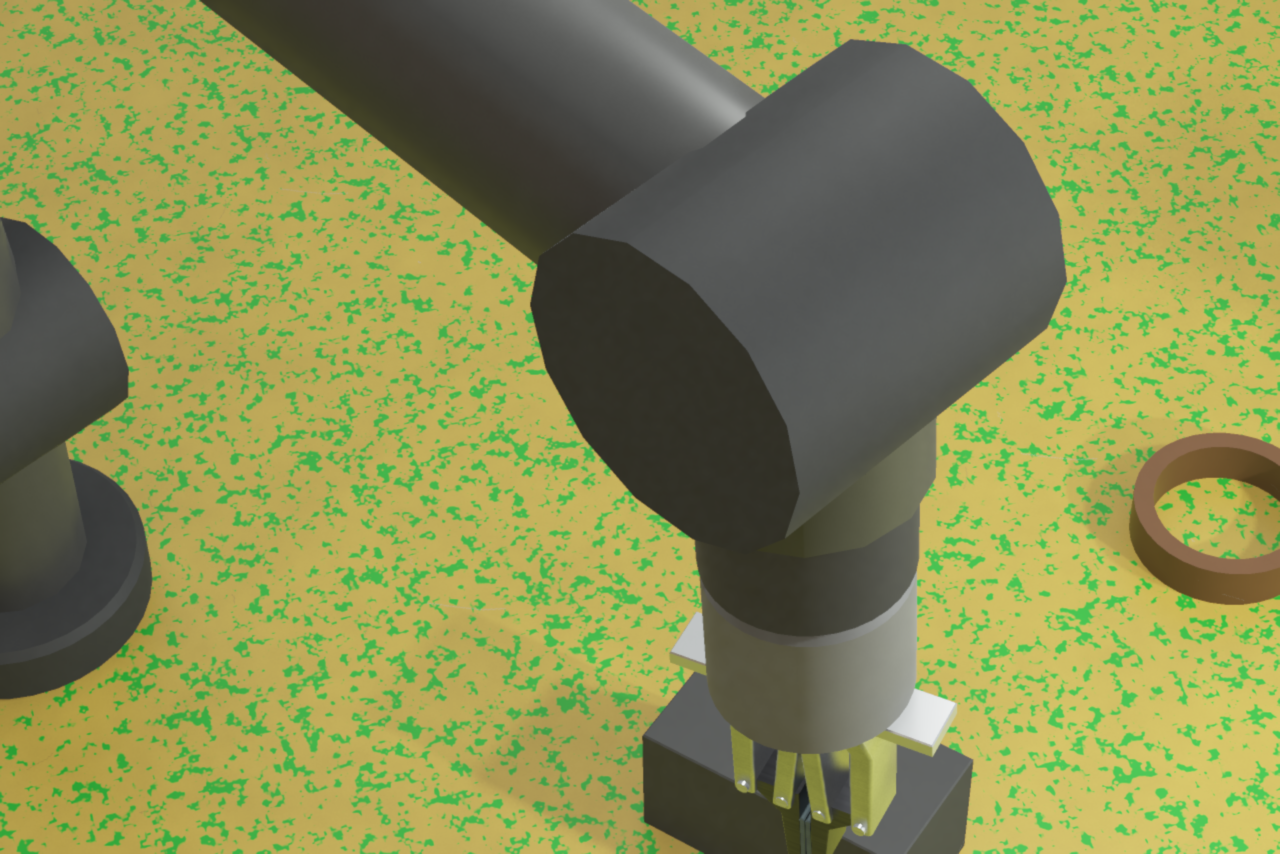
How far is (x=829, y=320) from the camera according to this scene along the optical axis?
86.5 cm

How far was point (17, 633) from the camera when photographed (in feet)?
5.07

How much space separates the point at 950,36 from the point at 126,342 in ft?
1.73

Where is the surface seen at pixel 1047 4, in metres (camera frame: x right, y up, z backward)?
(0.246, 0.255, -1.912)

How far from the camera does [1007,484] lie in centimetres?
165.0

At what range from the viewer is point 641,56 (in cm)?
92.7

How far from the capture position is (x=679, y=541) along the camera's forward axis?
162.6 cm

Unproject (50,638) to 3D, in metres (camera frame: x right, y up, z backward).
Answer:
(-0.287, -0.103, -1.542)

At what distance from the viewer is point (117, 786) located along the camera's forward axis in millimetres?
1525

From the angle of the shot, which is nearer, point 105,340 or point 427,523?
point 105,340

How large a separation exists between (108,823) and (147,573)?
142mm

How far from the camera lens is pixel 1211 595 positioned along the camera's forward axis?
62.58 inches

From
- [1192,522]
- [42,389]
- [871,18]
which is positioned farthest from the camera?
[871,18]

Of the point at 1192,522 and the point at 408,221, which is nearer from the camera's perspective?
the point at 1192,522

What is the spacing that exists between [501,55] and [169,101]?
0.96 meters

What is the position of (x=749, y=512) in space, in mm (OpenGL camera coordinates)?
(31, -24, -896)

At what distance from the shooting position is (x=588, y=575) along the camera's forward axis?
1611mm

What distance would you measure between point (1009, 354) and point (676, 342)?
11.5 cm

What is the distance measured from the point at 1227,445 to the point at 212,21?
0.68 meters

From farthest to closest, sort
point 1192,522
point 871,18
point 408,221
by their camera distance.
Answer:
point 871,18, point 408,221, point 1192,522

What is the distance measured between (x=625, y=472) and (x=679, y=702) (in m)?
0.54

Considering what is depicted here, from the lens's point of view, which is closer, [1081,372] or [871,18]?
[1081,372]

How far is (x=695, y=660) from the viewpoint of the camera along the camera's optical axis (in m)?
1.06
